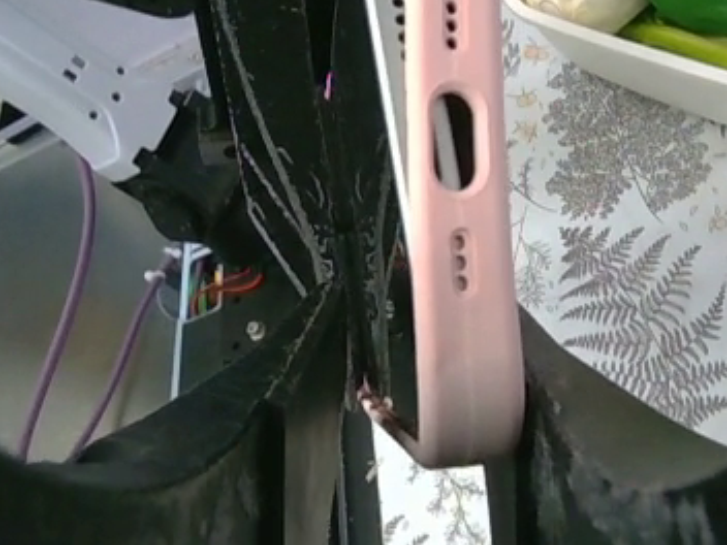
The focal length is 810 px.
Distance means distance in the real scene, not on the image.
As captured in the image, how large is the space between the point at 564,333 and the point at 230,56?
1.140 ft

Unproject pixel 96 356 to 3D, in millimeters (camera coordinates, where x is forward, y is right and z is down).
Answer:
(685, -218, 67)

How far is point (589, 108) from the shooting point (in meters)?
0.55

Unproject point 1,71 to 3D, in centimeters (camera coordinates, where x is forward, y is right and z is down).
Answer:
(47.0, -20.9, -11.7)

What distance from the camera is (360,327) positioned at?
137 millimetres

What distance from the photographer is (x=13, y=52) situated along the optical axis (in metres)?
0.47

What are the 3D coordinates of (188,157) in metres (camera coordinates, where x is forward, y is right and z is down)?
(0.533, -0.114, -0.076)

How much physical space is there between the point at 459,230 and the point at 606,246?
16.98 inches

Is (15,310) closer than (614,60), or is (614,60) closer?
(614,60)

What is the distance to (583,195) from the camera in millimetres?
524

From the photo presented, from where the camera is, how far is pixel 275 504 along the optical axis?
0.245ft

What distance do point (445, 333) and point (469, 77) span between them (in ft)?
0.10

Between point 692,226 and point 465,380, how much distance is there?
16.87 inches

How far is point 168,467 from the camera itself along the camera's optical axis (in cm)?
7.1

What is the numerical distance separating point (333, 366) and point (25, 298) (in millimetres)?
724

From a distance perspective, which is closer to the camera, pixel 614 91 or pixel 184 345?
pixel 614 91

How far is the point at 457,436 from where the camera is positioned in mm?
93

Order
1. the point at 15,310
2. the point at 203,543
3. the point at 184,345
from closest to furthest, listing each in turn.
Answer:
the point at 203,543 < the point at 184,345 < the point at 15,310

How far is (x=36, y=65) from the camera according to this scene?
1.562ft

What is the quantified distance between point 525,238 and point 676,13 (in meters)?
0.17

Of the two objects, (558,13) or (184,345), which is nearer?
(558,13)

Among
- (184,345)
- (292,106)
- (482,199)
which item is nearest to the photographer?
(482,199)

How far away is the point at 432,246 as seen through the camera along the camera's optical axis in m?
0.09
